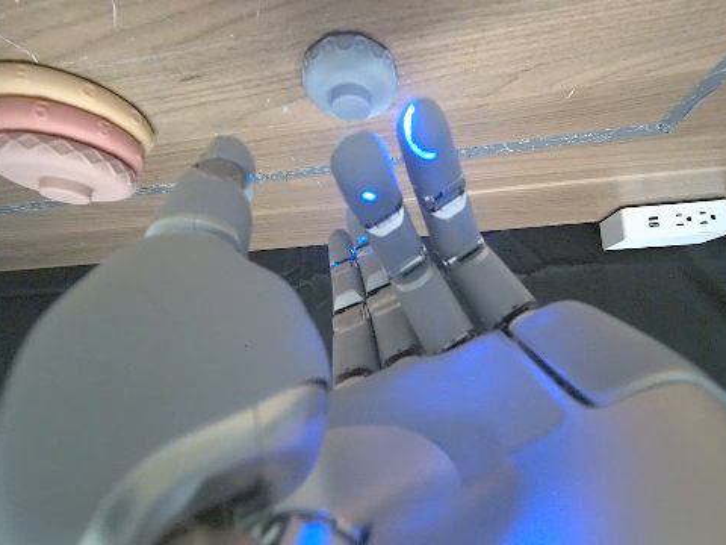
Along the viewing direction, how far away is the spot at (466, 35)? I'd estimate 19.6 centimeters.
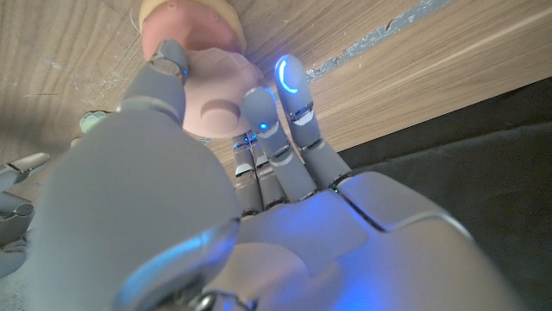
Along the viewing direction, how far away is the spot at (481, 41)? I'd estimate 23.4 centimeters.
